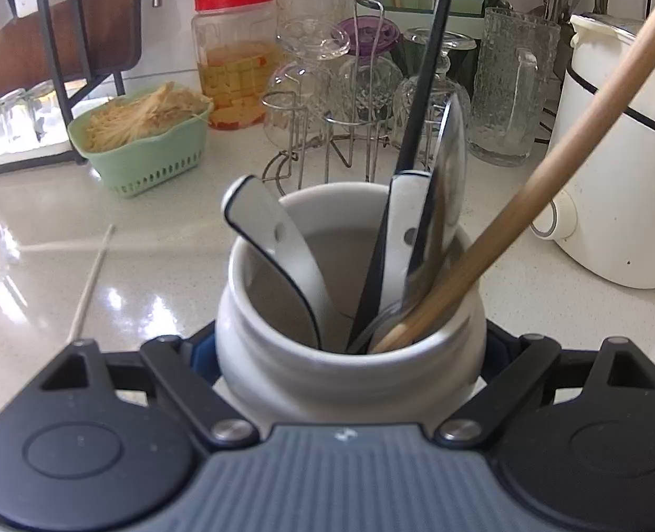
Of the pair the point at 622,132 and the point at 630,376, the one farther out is the point at 622,132.
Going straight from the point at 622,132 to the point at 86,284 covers 15.5 in.
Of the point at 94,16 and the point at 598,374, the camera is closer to the point at 598,374.
